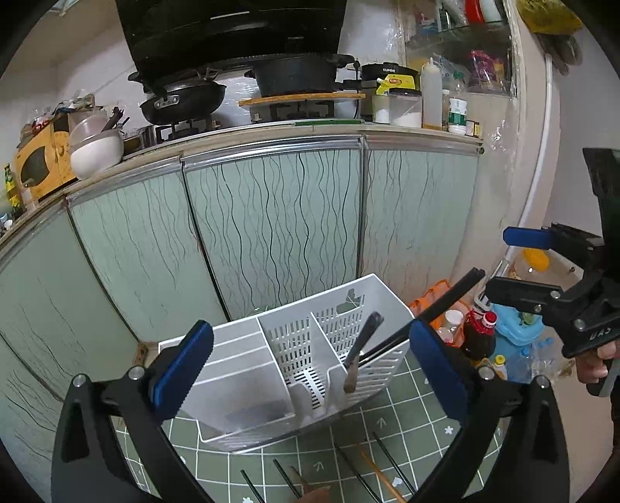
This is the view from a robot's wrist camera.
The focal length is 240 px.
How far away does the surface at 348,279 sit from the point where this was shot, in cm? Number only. 77.1
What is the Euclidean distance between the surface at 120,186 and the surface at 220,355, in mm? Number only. 583
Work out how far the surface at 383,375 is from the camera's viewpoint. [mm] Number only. 246
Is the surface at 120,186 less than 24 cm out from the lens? No
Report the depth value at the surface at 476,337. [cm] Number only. 55.2
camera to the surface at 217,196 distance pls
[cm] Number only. 54.9
